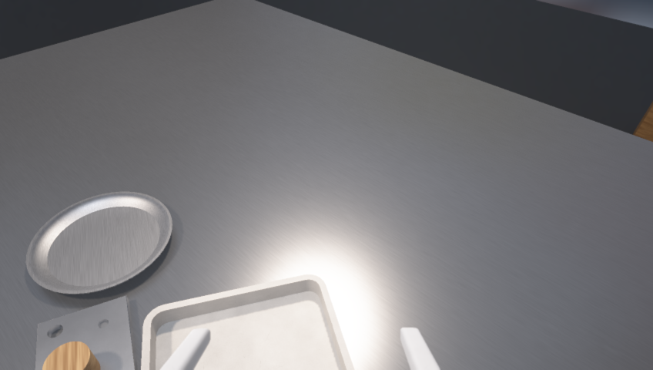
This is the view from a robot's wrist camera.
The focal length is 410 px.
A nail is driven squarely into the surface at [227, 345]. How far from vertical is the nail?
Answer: ~0°
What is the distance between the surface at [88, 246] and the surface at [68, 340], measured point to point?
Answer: ~13 cm
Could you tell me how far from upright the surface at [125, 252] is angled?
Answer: ~90°
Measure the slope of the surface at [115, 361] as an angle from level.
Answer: ~0°
